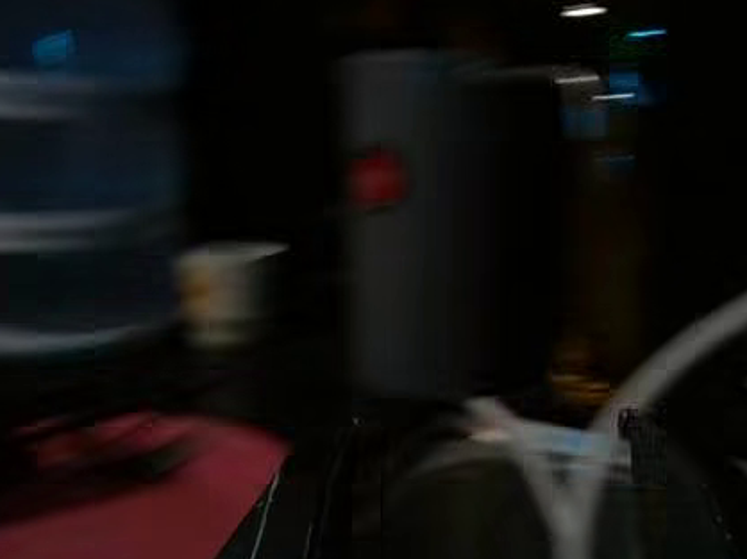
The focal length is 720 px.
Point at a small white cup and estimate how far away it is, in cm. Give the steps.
Location: (226, 279)
Endpoints: (181, 295), (274, 295)
Size in the image = 274 - 181 = 93 px
Actual size ≈ 8.2 cm
Distance = focal length · actual size / size in the image = 720 · 8.2 / 93 = 63.5 cm
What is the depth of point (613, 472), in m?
0.499
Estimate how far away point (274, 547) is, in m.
0.076
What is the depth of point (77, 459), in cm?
40.6
